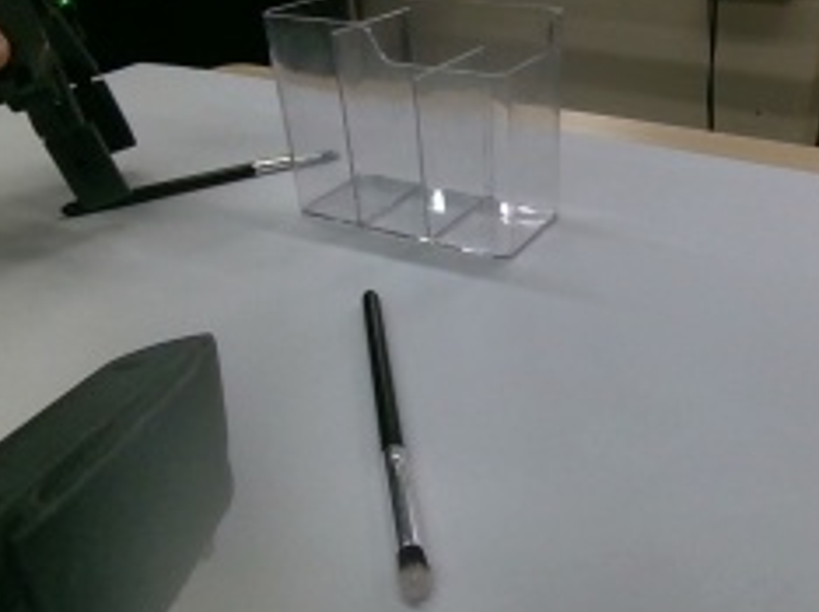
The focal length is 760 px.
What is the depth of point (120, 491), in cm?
6.7
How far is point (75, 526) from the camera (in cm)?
6.1
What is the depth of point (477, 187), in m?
0.332
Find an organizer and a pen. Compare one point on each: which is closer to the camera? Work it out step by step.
Organizer: pixel (418, 78), depth ≈ 31.8 cm
Pen: pixel (418, 582), depth ≈ 19.9 cm
Compare the depths: 19.9 < 31.8
Closer to the camera: pen
